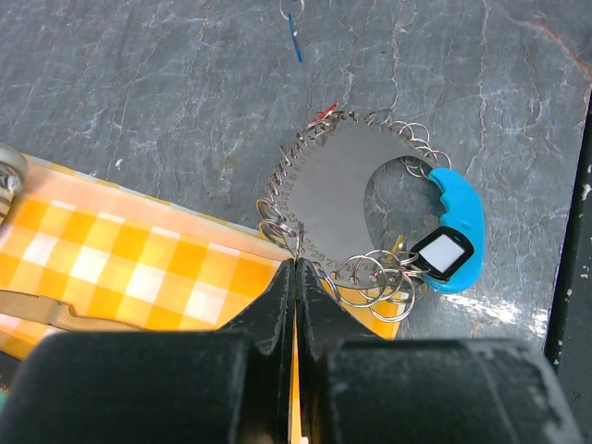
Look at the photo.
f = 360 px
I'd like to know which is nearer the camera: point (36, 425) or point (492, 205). point (36, 425)
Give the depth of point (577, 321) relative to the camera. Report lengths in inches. 8.6
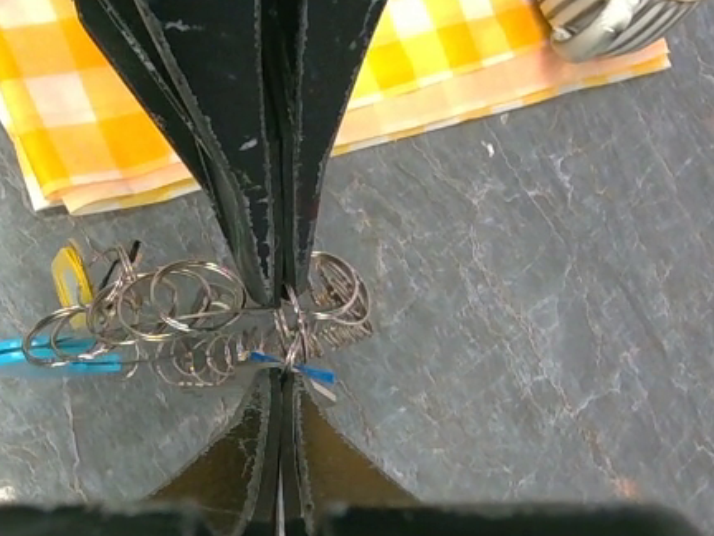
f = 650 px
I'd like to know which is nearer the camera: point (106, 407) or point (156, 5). point (156, 5)
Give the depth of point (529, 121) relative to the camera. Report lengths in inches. 16.9
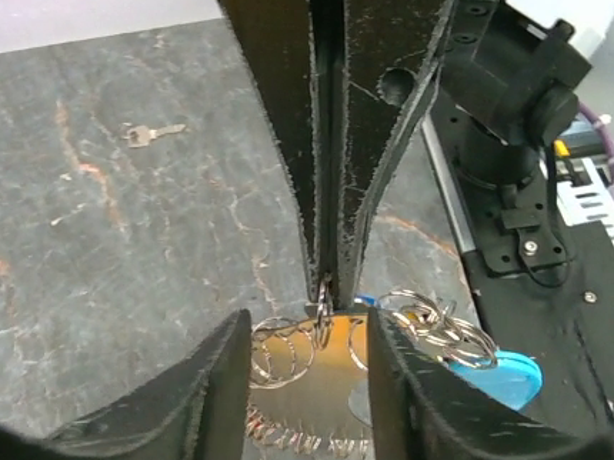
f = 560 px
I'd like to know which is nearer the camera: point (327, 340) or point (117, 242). point (327, 340)
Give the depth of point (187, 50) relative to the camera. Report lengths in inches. 22.7
